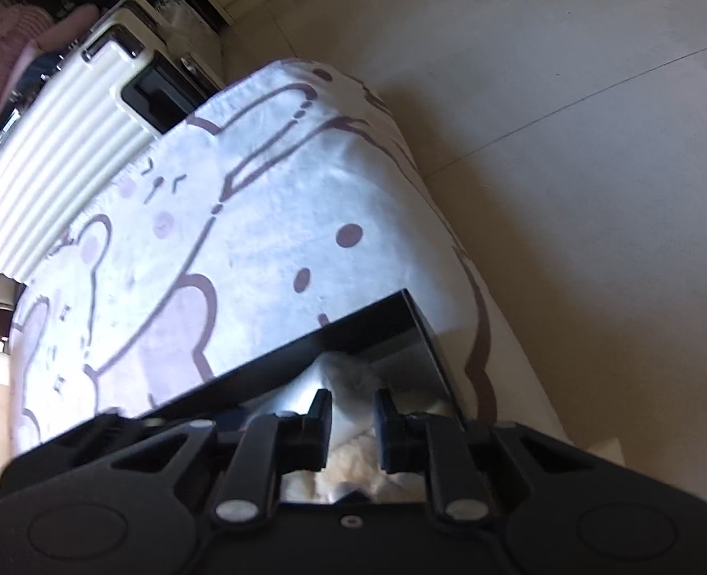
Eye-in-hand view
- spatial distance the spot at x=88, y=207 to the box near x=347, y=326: 0.517 m
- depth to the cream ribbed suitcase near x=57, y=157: 0.409 m
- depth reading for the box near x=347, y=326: 0.179 m
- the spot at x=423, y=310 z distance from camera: 0.240 m
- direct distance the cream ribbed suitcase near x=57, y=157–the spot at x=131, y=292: 0.263 m
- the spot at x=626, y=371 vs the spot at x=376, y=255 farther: the spot at x=626, y=371
